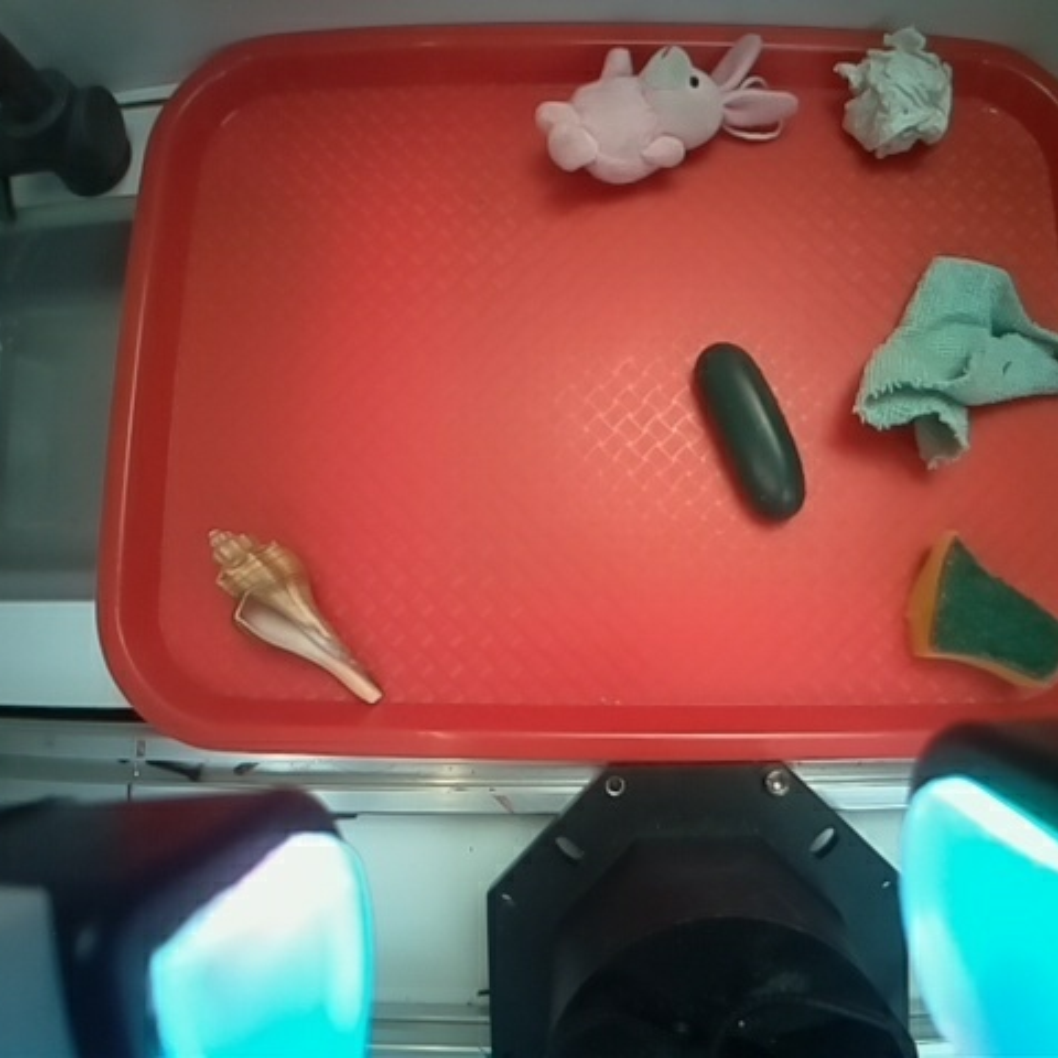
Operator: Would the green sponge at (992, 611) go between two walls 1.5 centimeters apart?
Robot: No.
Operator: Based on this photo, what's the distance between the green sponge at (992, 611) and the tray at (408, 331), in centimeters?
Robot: I'd say 25.9 centimeters.
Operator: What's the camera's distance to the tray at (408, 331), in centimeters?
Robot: I'd estimate 30.5 centimeters.
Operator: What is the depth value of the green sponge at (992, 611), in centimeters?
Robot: Around 26.9 centimeters.
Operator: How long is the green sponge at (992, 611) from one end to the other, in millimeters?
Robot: About 60 millimeters.
